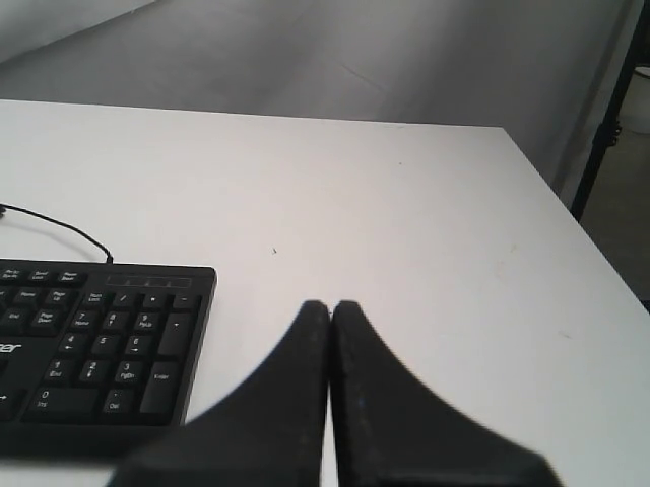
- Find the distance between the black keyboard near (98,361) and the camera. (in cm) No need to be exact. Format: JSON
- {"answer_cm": 29}
